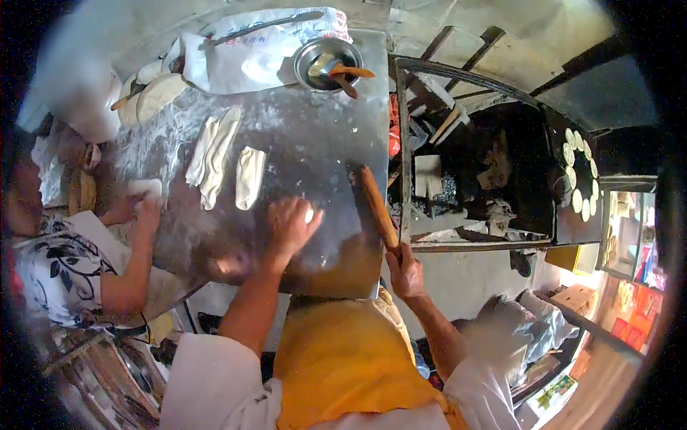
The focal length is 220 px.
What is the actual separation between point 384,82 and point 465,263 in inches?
48.92

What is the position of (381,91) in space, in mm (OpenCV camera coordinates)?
(117, -342, 514)

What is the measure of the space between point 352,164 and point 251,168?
247mm

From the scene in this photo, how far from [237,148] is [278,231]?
25.8 cm

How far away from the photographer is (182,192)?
0.529 m

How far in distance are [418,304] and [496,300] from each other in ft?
4.189

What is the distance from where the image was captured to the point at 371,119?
514 mm

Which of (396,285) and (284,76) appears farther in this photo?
(284,76)

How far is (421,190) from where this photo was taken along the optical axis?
3.592ft

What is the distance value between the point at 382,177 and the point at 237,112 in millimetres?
430

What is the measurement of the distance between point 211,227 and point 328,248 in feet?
1.067

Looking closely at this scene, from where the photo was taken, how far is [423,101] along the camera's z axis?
985mm

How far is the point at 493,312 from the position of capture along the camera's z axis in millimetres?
1163

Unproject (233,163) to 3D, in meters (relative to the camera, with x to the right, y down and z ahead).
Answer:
(-0.276, -0.146, 0.522)

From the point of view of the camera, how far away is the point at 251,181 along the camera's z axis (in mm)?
506

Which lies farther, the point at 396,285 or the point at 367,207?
the point at 367,207

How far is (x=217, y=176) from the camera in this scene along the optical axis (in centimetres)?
50.7

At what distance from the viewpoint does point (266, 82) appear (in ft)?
1.633

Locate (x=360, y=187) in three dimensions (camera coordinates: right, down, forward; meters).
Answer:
(0.054, -0.074, 0.518)

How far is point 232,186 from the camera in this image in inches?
20.57
